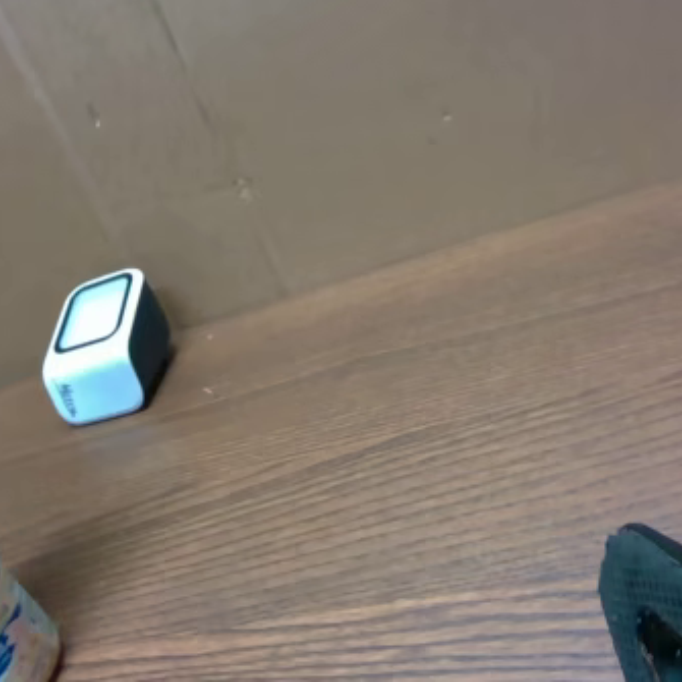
**Measure how far the green-lidded jar sits above or below the gripper's centerline in the wrist view.**
Down by 20.5 cm

**Where's the green-lidded jar relative to the claw, left or right?**
Left

